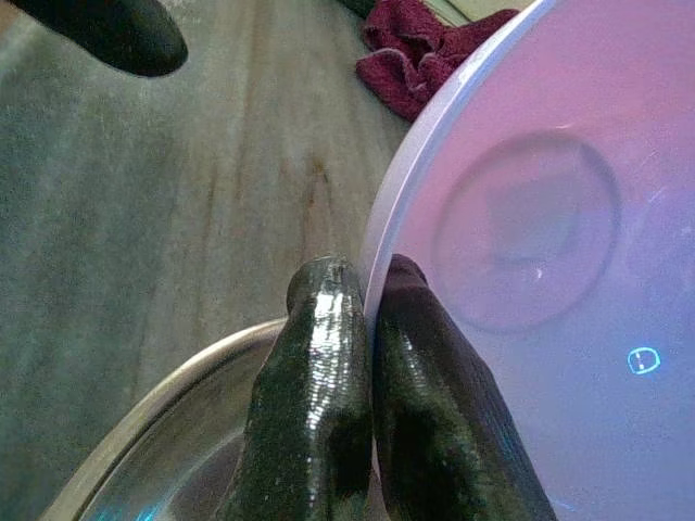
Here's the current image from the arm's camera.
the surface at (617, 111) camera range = 119 millimeters.
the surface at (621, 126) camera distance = 124 millimeters.
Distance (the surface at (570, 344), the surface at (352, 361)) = 115 millimeters.
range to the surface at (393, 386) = 63 millimeters.
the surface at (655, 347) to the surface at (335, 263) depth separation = 63 millimeters.
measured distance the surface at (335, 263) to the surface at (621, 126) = 96 millimeters.
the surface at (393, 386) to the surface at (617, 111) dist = 105 millimeters.
